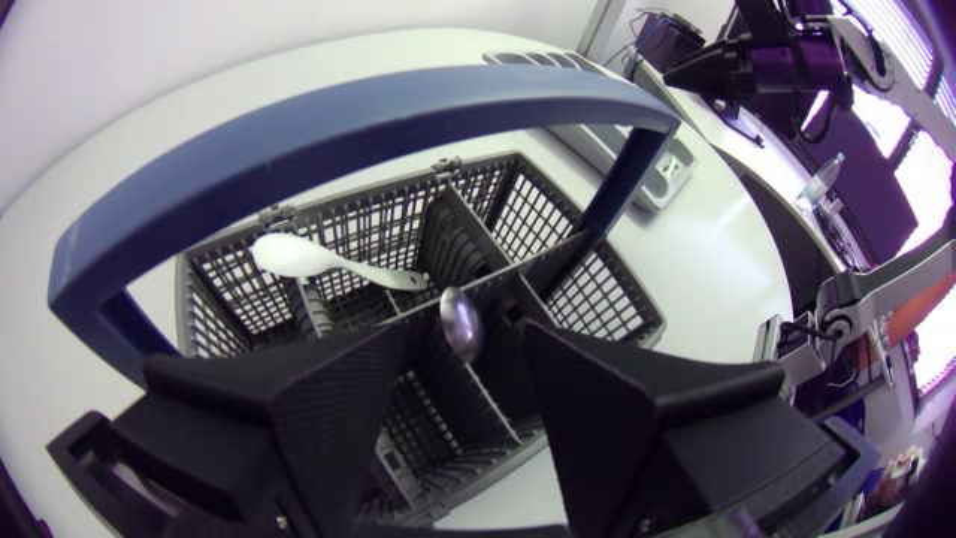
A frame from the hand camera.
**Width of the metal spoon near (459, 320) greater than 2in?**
No.

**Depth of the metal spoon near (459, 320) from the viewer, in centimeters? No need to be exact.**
13cm.

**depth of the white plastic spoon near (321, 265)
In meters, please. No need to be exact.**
0.16m.

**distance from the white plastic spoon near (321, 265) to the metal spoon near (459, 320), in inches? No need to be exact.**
3in.

